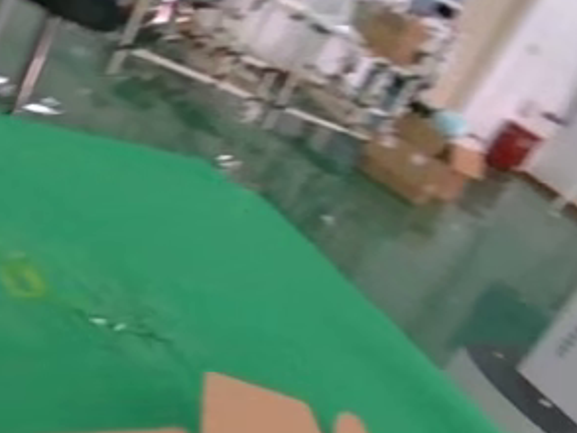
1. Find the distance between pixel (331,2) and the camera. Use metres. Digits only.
5.6
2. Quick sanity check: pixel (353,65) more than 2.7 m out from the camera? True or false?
True
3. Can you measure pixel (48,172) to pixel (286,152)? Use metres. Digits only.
4.1
